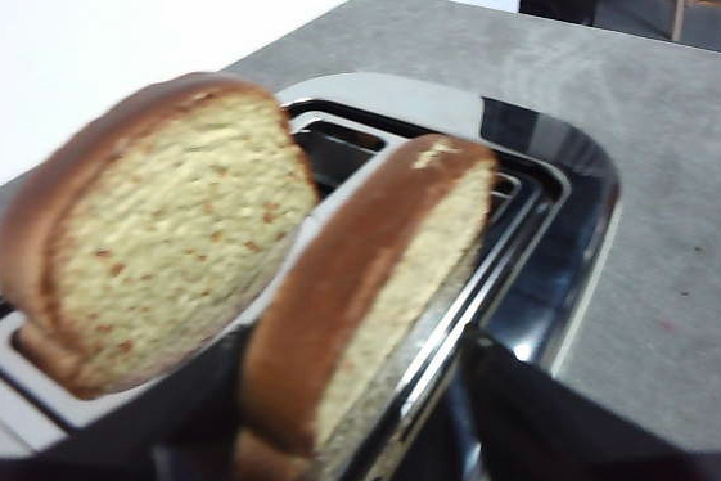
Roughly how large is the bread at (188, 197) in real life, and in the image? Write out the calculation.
Actual size: about 10.9 cm
Edge pixels: (18, 343), (286, 114)
Apparent size = sqrt((286 - 18)^2 + (343 - 114)^2) = 353 px
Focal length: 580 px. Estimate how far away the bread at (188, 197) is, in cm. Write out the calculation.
Distance = focal length * actual size / apparent size = 580 * 10.9 / 353 = 17.9 cm
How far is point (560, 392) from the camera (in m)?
0.10
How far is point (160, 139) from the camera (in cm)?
16.8
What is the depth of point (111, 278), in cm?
16.1
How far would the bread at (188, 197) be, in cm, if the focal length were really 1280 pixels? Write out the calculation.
Distance = focal length * actual size / apparent size = 1280 * 10.9 / 353 = 39.5 cm
